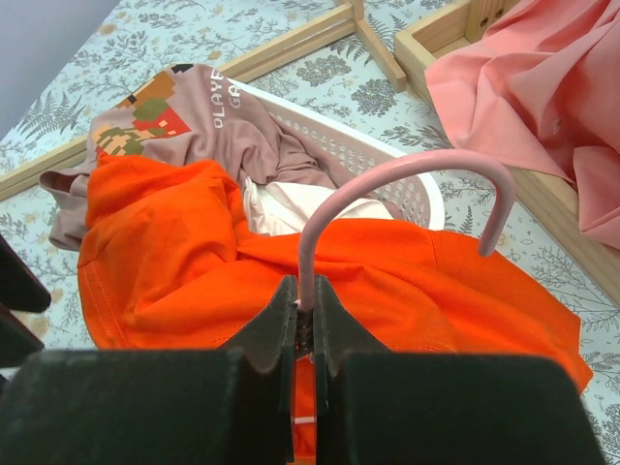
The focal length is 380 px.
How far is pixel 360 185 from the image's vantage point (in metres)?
0.09

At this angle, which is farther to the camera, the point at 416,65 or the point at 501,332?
the point at 416,65

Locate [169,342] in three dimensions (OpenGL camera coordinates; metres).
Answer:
(-0.097, -0.073, -0.261)

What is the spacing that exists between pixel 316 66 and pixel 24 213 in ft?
1.50

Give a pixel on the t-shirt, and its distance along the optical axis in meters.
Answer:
(185, 263), 0.267 meters

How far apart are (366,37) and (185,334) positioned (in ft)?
1.44

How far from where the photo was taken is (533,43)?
1.260 ft

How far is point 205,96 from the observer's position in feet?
1.27

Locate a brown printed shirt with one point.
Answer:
[195,110]

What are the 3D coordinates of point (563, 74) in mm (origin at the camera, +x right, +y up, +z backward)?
(184, 118, -274)

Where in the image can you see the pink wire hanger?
(397,173)

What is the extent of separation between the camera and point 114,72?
0.62m

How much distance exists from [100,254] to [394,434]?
1.059ft

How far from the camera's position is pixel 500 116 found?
358mm

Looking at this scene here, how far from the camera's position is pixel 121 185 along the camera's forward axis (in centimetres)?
31.3

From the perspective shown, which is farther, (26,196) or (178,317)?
(26,196)

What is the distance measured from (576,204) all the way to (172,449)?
0.38 metres

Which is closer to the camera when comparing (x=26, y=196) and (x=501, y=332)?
(x=501, y=332)

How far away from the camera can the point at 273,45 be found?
504 mm

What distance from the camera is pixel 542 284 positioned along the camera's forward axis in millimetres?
350
